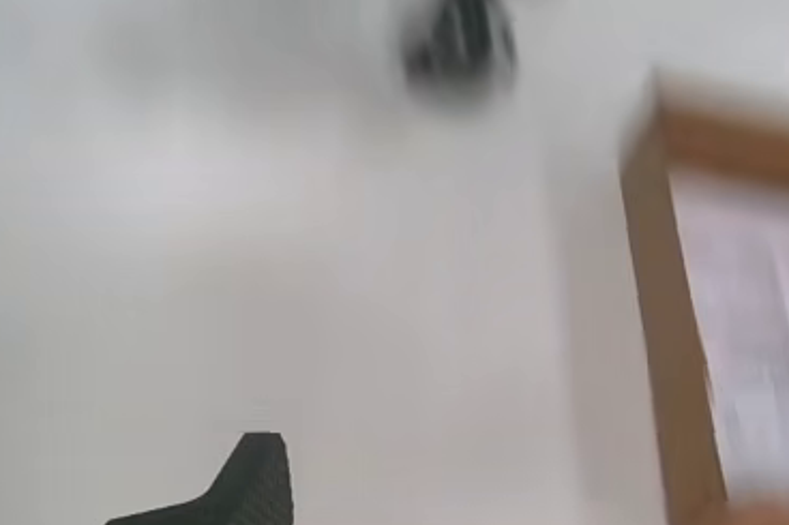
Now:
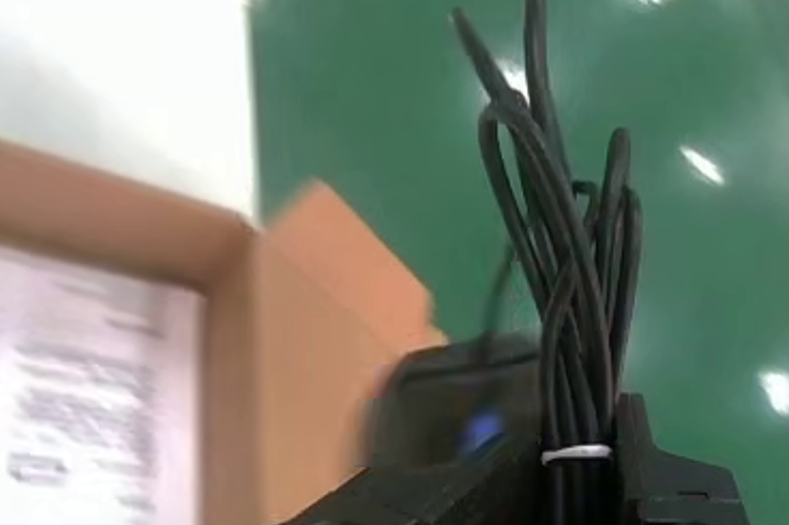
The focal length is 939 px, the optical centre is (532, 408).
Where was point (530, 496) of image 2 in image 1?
moved
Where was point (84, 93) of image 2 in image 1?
[758, 77]
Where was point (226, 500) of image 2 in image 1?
out of view
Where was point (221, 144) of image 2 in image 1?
out of view
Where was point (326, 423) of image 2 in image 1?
out of view
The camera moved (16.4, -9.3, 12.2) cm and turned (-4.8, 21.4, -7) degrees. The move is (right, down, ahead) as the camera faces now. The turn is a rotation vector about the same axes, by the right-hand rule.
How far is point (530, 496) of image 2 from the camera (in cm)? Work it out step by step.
In image 1: it moved, so can't triangulate
Depth by eye ≈ 14.8 cm
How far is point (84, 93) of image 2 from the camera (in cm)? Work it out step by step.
In image 1: (758, 77)
Lens distortion: small
Corrected for the turn = (758, 77) rotated by (4.8, -21.4, 7) degrees = (448, 4)
Parallax in x = 448 − 84 = 364 px
Pixels from centre = 448 − 532 = -84 px
Depth = (focal length × move right − pixels from centre × move ahead) ÷ parallax = (939 × 16.4 − (-84) × 12.2) ÷ 364 = (15399.6 − (-1024.8)) ÷ 364 = 16424.4 ÷ 364 = 45.1 cm
